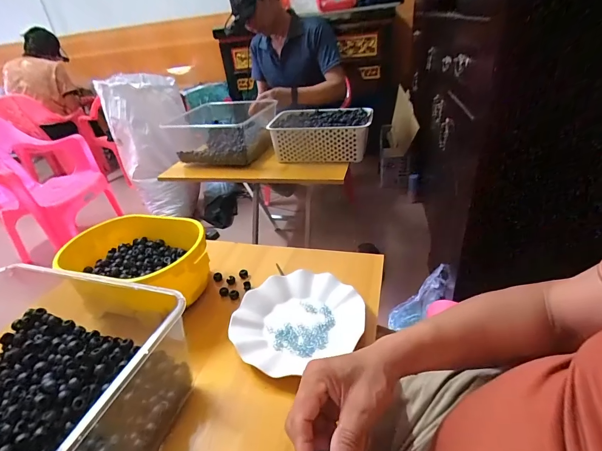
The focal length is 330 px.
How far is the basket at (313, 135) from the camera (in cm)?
103.7
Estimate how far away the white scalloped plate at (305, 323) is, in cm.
48.1
